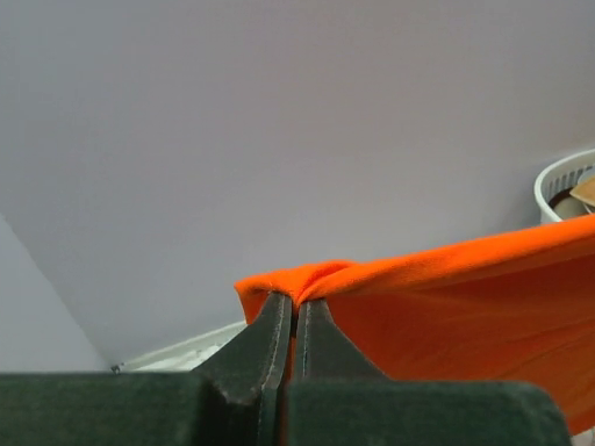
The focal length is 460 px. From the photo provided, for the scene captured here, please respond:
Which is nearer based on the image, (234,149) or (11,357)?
(11,357)

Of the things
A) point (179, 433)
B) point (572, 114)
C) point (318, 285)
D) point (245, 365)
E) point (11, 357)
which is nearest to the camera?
point (179, 433)

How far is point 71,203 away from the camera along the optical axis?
72.6 cm

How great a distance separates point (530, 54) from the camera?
31.06 inches

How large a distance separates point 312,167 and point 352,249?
210 millimetres

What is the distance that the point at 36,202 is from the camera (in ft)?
2.335

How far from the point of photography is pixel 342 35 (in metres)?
0.687

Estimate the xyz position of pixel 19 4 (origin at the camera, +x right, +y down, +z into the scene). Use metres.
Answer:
(-0.330, -0.260, 0.560)

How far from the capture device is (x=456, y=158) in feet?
2.857

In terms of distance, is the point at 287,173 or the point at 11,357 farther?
the point at 287,173

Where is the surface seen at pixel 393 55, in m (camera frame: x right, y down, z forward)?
(0.154, -0.268, 0.727)

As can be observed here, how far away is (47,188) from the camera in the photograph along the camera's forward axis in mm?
705

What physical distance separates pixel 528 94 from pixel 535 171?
183mm

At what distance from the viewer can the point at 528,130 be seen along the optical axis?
2.886 ft

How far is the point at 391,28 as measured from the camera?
2.299ft

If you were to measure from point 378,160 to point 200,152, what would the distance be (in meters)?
0.315

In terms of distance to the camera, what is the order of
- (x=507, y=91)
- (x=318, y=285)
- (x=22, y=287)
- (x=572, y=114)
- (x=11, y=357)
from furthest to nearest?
(x=572, y=114)
(x=507, y=91)
(x=22, y=287)
(x=11, y=357)
(x=318, y=285)

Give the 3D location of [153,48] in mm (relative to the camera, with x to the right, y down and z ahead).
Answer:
(-193, -236, 629)

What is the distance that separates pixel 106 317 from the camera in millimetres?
855

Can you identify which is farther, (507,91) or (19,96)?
(507,91)

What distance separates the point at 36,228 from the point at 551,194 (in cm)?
97.5

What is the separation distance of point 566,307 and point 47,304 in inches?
30.34

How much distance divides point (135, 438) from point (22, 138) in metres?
0.739
